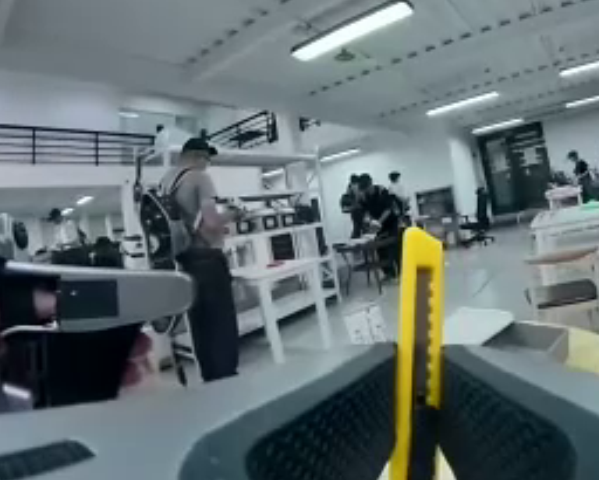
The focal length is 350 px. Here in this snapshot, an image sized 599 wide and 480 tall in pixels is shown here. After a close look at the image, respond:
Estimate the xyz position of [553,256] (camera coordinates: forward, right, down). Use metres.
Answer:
(1.413, 1.191, 0.122)

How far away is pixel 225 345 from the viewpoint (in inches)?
96.25

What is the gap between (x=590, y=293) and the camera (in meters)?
1.401

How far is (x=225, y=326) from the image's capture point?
8.009 ft

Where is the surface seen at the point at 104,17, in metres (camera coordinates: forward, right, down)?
(2.650, -1.775, -1.748)

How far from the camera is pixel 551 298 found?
155.0 cm

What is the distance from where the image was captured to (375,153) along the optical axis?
16.892ft

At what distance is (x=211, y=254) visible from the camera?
2.356m

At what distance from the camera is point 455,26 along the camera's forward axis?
10.184 ft

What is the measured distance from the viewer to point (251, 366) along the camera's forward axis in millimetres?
3009

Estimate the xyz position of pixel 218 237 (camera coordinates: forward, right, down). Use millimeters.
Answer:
(2397, -524, -10)

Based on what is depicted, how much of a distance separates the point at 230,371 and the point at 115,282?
2.472 meters

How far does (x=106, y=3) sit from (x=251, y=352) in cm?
315.7

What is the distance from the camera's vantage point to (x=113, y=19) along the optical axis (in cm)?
271.4

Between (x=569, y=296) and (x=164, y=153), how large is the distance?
314.9cm
